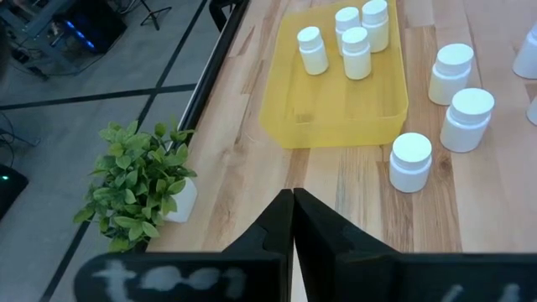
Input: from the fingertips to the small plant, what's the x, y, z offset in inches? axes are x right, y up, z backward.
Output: [-6.4, -0.1, -8.4]
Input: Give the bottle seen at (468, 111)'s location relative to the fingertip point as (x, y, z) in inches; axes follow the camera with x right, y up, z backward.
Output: [7.5, 2.4, -6.4]
